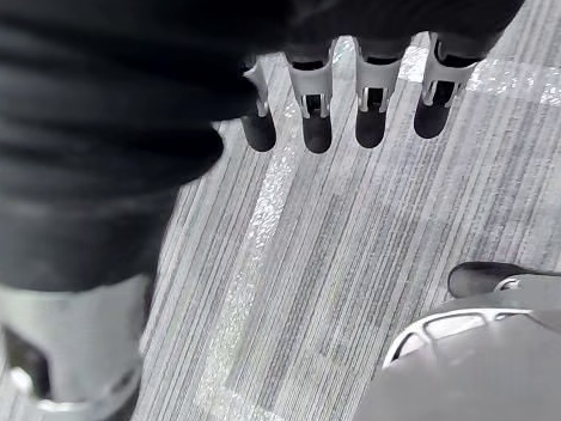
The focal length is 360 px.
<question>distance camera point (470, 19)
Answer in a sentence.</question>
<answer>I'd estimate 7.6 centimeters.</answer>
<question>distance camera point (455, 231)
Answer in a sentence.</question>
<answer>I'd estimate 51.8 centimeters.</answer>
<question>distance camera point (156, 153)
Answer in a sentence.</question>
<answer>I'd estimate 6.3 centimeters.</answer>
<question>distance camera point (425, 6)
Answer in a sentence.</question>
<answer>I'd estimate 7.2 centimeters.</answer>
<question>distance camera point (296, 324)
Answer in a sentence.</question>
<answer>I'd estimate 61.3 centimeters.</answer>
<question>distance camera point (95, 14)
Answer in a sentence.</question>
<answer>I'd estimate 4.8 centimeters.</answer>
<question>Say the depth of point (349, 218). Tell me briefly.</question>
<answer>58.4 centimeters or so.</answer>
